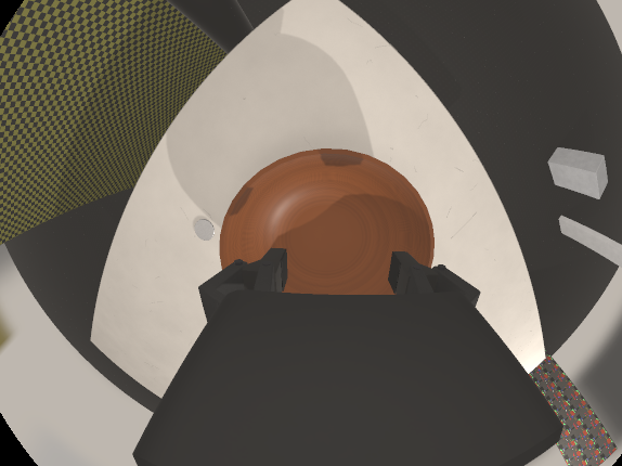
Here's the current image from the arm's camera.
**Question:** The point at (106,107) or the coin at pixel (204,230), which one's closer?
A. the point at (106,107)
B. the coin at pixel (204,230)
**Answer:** B

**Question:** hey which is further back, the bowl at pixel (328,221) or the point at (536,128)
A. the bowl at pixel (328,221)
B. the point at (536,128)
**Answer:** B

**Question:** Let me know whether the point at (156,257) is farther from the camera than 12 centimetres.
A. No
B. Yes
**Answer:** B

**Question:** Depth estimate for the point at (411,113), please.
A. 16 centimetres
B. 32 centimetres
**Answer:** A

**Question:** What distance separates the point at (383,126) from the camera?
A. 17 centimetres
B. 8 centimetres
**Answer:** A

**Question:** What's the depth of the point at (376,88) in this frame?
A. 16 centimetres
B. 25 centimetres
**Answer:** A

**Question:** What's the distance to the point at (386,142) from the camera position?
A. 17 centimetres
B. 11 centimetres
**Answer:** A

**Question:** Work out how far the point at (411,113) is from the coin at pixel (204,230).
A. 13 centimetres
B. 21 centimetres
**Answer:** B

